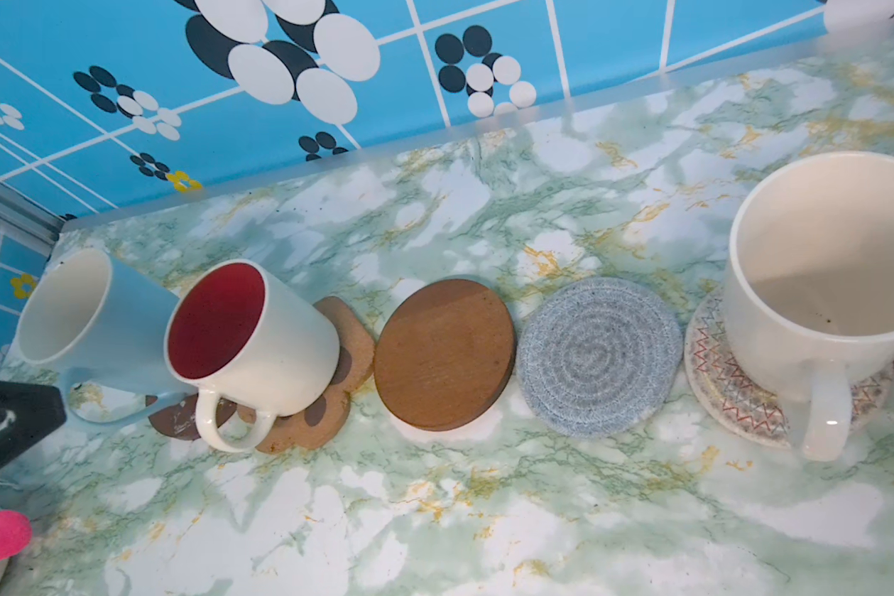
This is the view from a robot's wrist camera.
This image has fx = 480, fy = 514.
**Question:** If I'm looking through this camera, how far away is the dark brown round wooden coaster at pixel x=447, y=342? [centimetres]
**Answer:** about 35.0 cm

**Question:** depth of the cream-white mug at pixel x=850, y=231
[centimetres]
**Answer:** about 22.5 cm

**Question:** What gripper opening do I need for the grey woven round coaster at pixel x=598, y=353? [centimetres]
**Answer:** about 10.6 cm

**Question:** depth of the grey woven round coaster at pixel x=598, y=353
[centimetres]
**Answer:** about 31.4 cm

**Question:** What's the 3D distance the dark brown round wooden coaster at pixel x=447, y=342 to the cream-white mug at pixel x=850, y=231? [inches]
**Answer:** about 9.5 in

